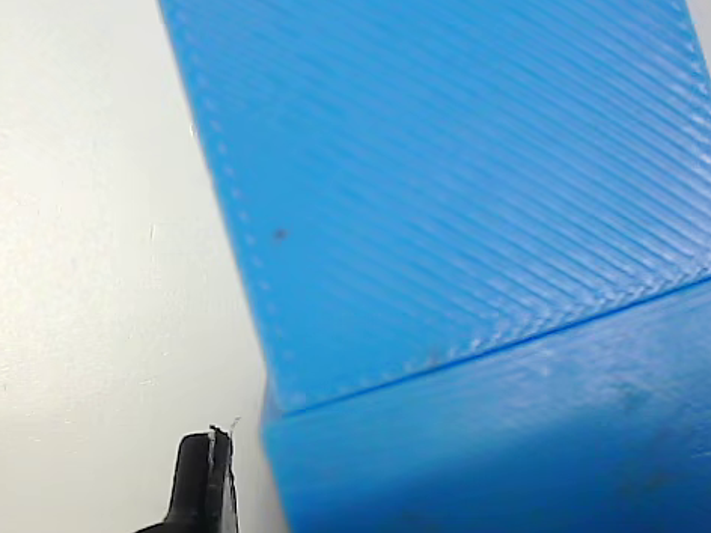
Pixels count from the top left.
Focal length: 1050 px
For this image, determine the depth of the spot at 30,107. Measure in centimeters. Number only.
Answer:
15.5
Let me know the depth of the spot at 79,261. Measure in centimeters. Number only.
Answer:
15.7
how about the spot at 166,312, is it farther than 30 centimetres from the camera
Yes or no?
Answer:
no
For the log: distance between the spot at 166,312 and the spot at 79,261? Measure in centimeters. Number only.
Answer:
1.6
